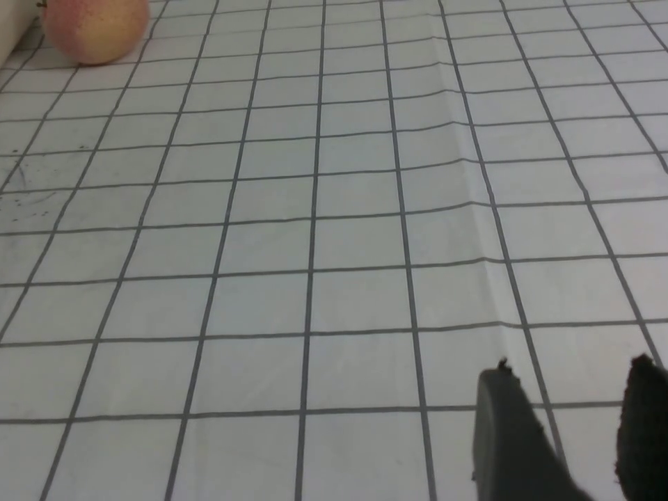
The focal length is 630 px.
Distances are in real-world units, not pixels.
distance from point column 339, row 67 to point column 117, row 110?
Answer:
Approximately 159 mm.
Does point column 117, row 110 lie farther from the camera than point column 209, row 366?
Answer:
Yes
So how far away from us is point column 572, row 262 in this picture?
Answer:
The camera is 286 mm from point column 572, row 262.
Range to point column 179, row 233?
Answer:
I'd estimate 338 mm.
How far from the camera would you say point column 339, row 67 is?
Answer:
I'd estimate 443 mm.
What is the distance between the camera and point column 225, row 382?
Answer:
Looks like 264 mm.
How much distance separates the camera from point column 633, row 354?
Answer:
Around 249 mm.
